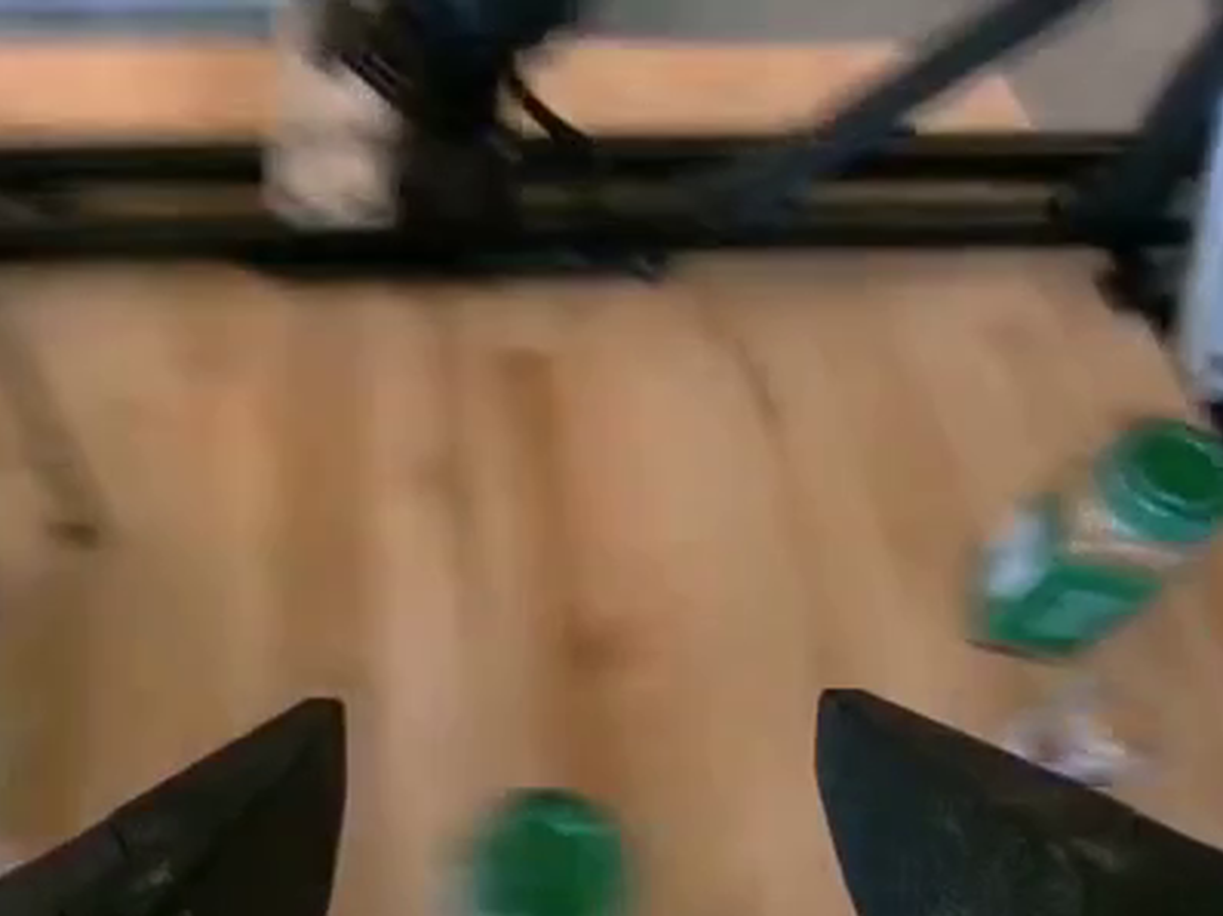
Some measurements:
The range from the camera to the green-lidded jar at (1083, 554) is 35.0 centimetres.
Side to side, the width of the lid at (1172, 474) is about 4.2 centimetres.
